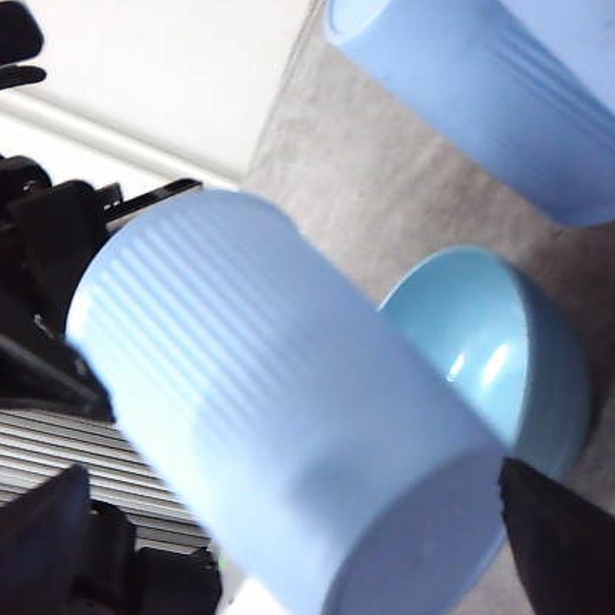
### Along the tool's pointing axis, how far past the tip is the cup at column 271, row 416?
0.9 inches

